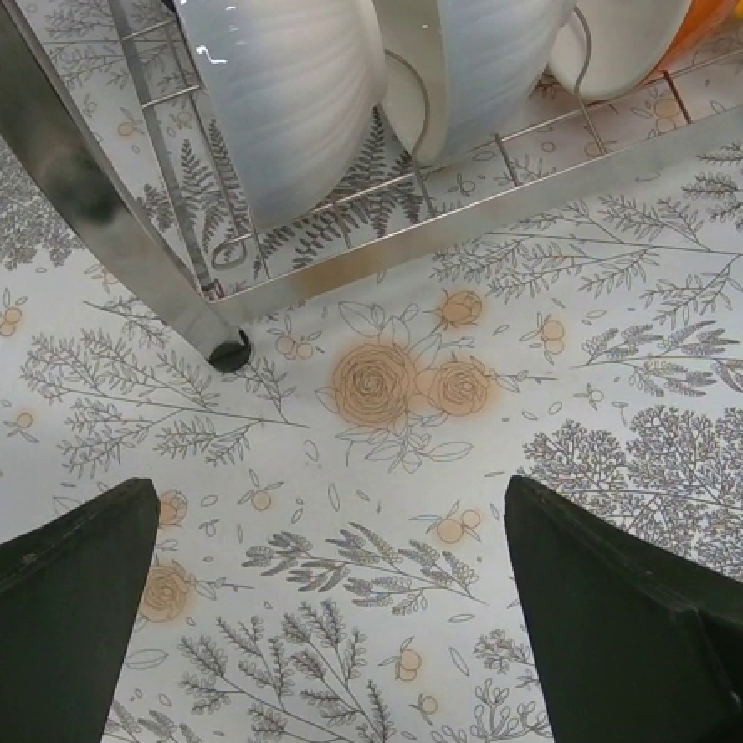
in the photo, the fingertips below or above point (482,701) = above
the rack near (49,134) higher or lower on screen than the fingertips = higher
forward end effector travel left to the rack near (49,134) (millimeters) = 84
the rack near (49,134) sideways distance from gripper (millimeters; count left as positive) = 74
